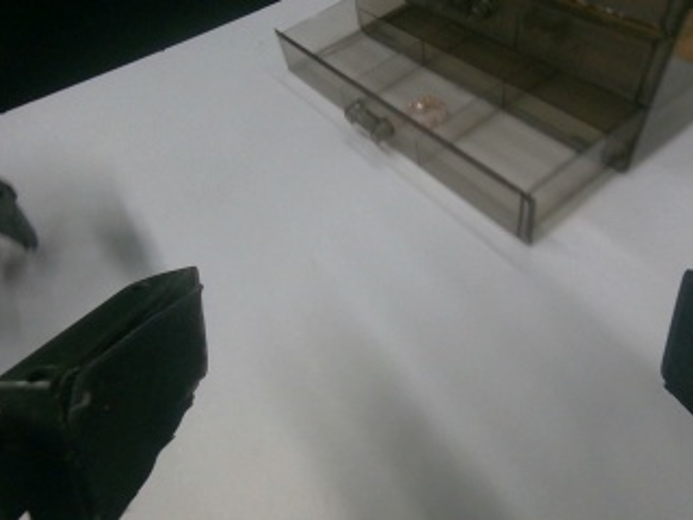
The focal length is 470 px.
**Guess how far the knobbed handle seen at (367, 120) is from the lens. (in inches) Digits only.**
10.4

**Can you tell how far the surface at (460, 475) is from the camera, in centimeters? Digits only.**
15.9

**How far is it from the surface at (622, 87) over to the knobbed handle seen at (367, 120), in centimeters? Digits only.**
12.9

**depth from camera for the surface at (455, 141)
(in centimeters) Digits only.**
26.4

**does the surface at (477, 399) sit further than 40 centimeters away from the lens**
No.

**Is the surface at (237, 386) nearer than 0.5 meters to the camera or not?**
Yes.

